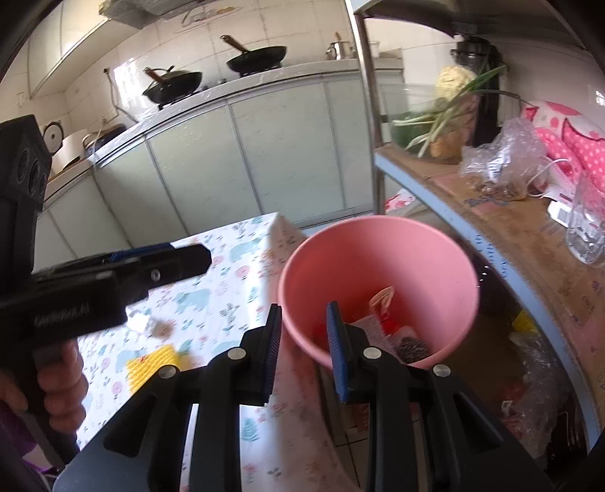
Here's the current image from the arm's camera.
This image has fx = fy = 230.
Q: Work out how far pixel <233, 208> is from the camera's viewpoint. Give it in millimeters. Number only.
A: 1045
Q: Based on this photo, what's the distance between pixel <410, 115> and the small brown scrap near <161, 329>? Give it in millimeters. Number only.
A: 544
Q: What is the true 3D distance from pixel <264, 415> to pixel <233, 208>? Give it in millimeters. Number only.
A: 995
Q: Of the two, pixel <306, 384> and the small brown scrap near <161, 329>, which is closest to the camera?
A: pixel <306, 384>
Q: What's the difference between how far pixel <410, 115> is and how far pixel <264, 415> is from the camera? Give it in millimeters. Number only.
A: 207
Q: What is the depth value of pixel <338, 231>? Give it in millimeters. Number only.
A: 322
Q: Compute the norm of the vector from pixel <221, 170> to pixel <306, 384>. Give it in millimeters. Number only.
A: 930
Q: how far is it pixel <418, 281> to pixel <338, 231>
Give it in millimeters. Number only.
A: 147
